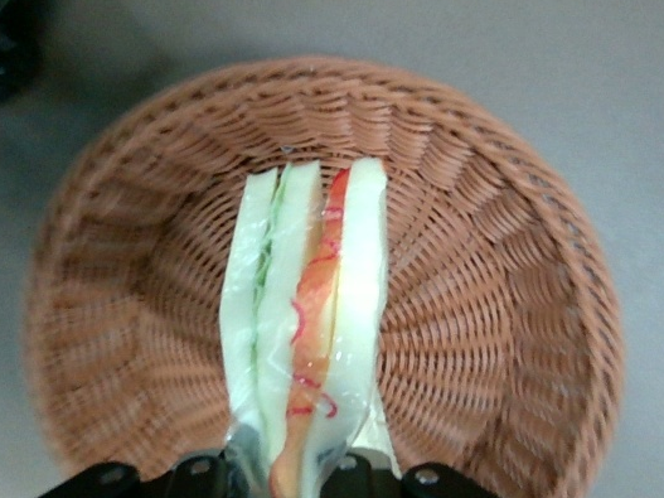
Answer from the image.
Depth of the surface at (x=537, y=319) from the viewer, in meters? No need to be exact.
0.24 m

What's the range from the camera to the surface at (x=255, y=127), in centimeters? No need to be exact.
24 cm

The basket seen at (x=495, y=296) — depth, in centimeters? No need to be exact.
25 cm

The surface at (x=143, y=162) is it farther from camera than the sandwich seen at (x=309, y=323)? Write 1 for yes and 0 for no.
1

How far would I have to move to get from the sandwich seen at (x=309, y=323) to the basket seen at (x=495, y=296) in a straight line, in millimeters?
149 mm

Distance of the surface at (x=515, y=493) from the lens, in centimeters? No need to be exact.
24 cm

